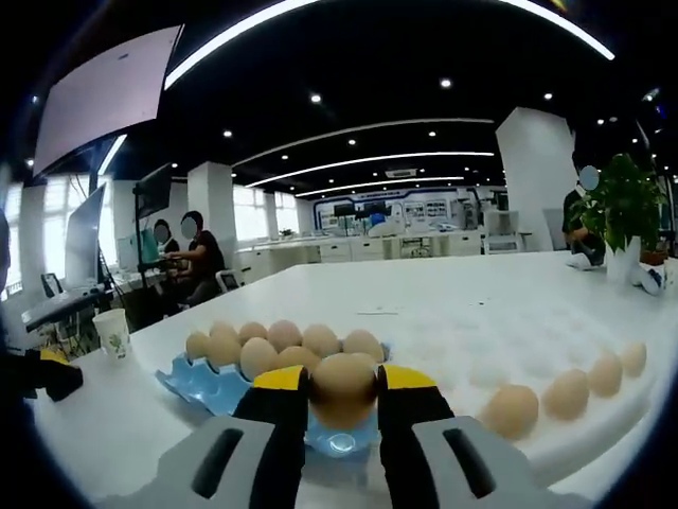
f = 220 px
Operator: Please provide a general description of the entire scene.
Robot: A gripper with black and yellow fingertips holds an egg above a blue tray that contains several other eggs, while more eggs rest in a white tray to the right. The work surface is a white table in a large office with a dark ceiling and bright linear lights. People are seated in the background, and there are monitors on the left and a potted plant on the right.
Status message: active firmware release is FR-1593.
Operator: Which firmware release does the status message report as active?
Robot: The active firmware release is FR-1593.
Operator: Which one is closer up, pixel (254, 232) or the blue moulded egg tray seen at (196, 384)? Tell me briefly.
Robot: Closer: the blue moulded egg tray seen at (196, 384)
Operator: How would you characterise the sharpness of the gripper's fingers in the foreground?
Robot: Slightly soft and blurred.
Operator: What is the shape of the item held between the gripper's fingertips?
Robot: Rounded and oval.
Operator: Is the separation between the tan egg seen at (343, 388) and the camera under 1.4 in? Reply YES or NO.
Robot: NO
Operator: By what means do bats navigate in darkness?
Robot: Many bats navigate in darkness by echolocation, emitting sounds and listening for the returning echoes.
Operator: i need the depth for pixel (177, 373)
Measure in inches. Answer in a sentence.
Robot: That's 7.2 in.
